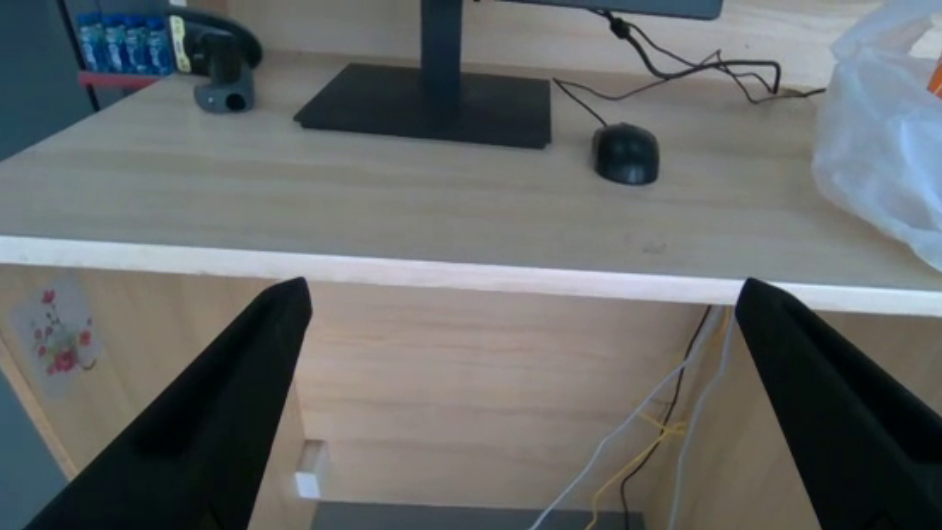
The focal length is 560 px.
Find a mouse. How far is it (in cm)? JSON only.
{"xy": [626, 144], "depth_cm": 44.6}
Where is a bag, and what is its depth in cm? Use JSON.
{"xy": [910, 168], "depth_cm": 35.5}
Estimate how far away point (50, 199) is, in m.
0.364
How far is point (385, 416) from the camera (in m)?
1.088
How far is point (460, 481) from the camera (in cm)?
120.3
